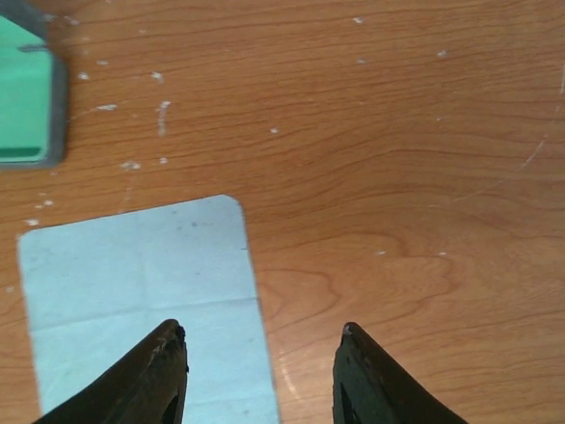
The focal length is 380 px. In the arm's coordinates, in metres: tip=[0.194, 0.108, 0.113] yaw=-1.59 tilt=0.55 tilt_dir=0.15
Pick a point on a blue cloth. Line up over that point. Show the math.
Blue cloth: pixel (105, 278)
Spot straight below the gripper: (284, 280)
Error right in the picture ≈ -0.101 m
Error up in the picture ≈ 0.001 m
Picture right, in the arm's axes = (cos(yaw), sin(yaw)) = (cos(-1.59), sin(-1.59)) = (-0.019, -1.000)
Picture up, in the arm's axes = (-sin(yaw), cos(yaw)) = (1.000, -0.019)
Move = error right × picture right + error up × picture up = -0.101 × (-0.019, -1.000) + 0.001 × (1.000, -0.019) = (0.003, 0.101) m
Goal = tip + move = (0.194, 0.108) + (0.003, 0.101) = (0.197, 0.209) m
Distance to move = √(0.003² + 0.101²) = 0.101 m
Lined up before the move (within 0.02 m)? 0.101 ≥ 0.02, so no
